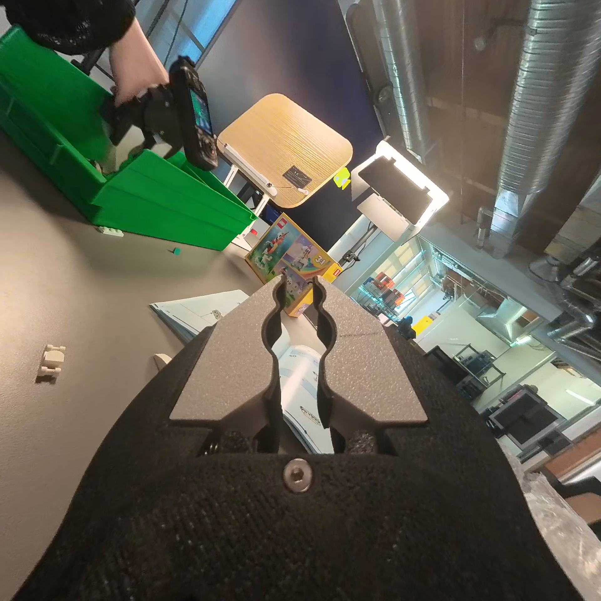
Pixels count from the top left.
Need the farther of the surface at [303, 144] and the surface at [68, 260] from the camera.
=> The surface at [303, 144]
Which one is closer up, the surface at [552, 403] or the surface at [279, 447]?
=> The surface at [279, 447]
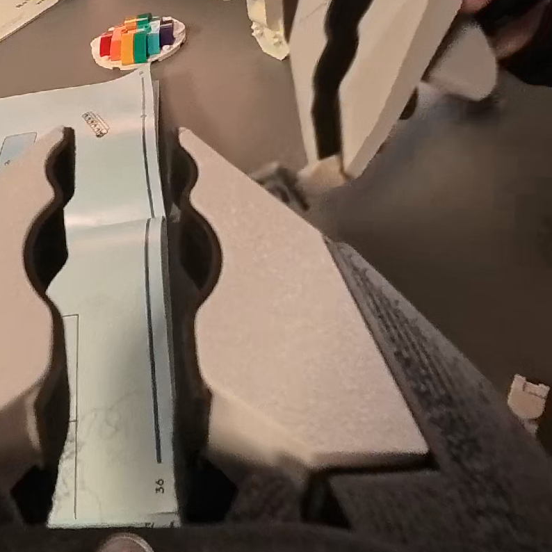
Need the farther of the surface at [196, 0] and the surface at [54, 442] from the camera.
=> The surface at [196, 0]
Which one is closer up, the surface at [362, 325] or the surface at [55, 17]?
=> The surface at [362, 325]
